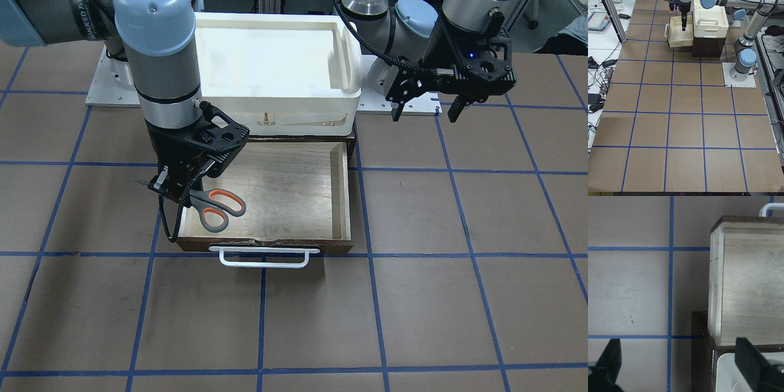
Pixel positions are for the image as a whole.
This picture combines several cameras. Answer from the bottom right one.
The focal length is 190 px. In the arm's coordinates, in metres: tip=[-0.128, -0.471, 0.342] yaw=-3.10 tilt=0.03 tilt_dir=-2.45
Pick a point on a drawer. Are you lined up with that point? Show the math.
Drawer: pixel (753, 286)
Going straight down, the gripper lands at: (669, 283)
Gap right in the picture ≈ 0.163 m
Gap up in the picture ≈ 0.007 m
Picture right, in the arm's axes = (cos(yaw), sin(yaw)) = (cos(-3.10), sin(-3.10)) = (-0.999, -0.042)
Picture up, in the arm's axes = (-sin(yaw), cos(yaw)) = (0.042, -0.999)
Move = gap right × picture right + gap up × picture up = 0.163 × (-0.999, -0.042) + 0.007 × (0.042, -0.999) = (-0.163, -0.014) m
Goal = tip + move = (-0.128, -0.471) + (-0.163, -0.014) = (-0.291, -0.485) m
Length of the move = √((-0.163)² + (-0.014)²) = 0.164 m
Lined up (within 0.02 m)? 0.164 ≥ 0.02, so no
